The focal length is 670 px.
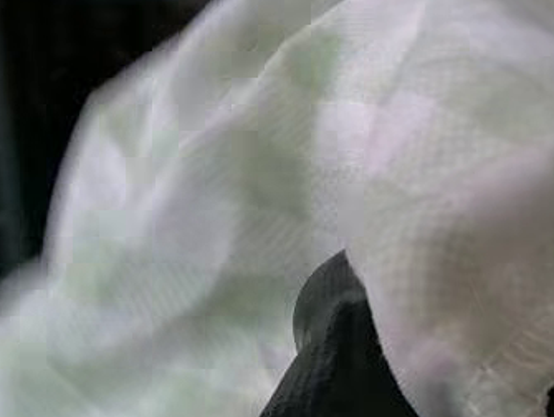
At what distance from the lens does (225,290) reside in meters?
0.11

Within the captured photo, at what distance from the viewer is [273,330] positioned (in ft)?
0.35

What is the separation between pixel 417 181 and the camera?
65 millimetres

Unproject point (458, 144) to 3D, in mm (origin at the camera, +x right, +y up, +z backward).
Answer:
(18, 6, -66)

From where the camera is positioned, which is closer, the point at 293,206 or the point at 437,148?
the point at 437,148

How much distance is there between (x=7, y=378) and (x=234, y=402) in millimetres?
49

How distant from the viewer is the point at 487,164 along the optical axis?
0.06 metres

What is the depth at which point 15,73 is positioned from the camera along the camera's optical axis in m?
1.08

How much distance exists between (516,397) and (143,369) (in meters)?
0.07

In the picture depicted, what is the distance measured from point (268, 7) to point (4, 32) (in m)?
1.03

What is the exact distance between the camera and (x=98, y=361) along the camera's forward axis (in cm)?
11.9

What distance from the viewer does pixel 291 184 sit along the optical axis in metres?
0.10

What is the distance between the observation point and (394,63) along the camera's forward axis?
8.9cm

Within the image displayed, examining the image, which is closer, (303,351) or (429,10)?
(303,351)

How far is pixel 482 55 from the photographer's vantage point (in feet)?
0.24

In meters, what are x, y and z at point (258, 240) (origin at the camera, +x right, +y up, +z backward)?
(-0.003, -0.005, -0.105)

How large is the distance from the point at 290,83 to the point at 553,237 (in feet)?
0.17

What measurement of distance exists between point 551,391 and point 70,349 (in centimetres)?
9.0

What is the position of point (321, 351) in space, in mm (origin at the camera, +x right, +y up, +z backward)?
(4, -13, -59)

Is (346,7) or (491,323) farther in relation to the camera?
(346,7)
